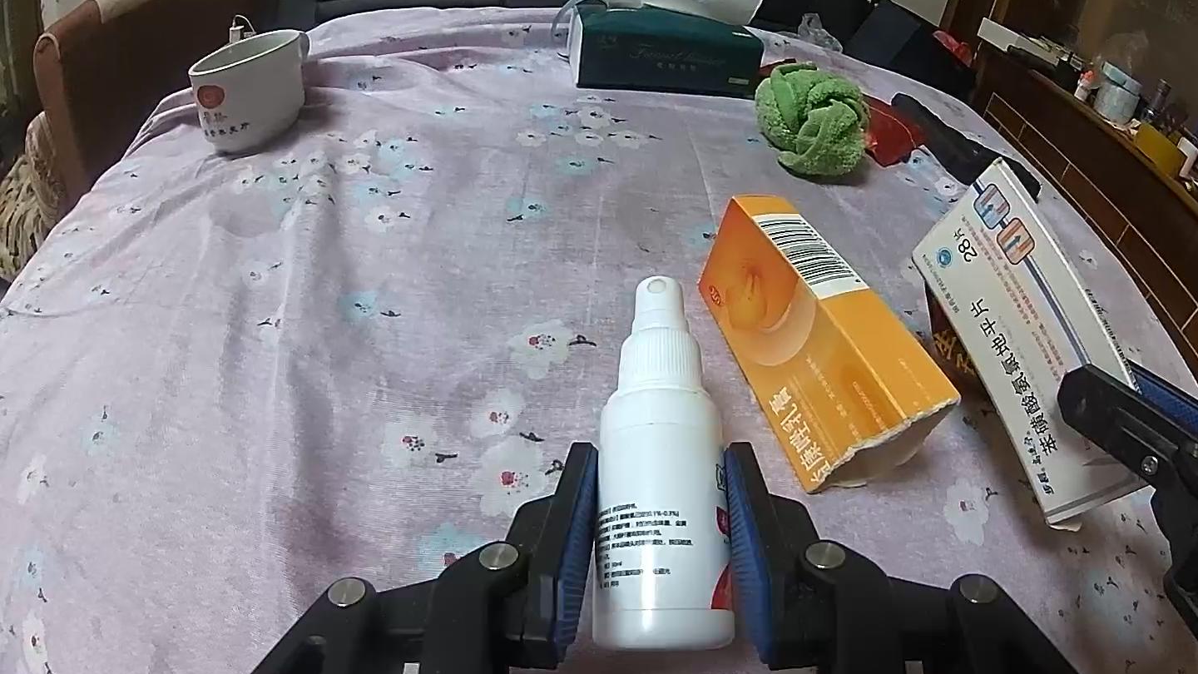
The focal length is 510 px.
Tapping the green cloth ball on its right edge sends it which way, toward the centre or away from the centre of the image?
toward the centre
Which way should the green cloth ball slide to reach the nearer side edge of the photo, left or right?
right
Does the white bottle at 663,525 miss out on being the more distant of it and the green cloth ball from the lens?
yes
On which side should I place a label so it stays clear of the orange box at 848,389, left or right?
left
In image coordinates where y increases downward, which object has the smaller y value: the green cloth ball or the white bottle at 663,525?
the green cloth ball
